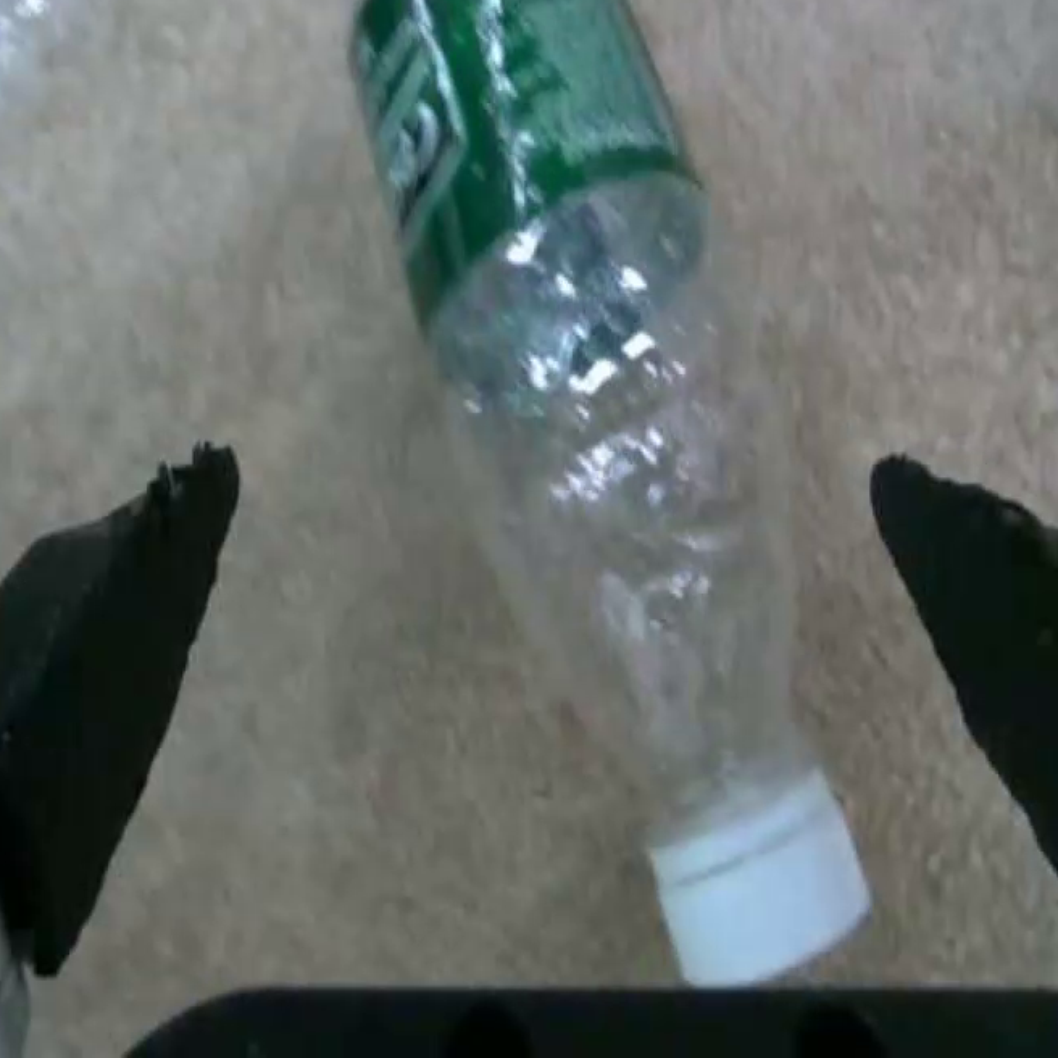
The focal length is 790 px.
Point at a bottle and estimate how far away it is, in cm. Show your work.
Position in the image: (616, 434)
Opposite edges: (461, 470), (759, 376)
Apparent size = sqrt((759 - 461)**2 + (470 - 376)**2) = 312 px
True size ~ 5.3 cm
Distance from the camera = focal length * true size / apparent size = 790 * 5.3 / 312 = 13.4 cm
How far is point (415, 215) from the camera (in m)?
0.139
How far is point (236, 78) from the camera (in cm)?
21.5
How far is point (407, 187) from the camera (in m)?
0.141
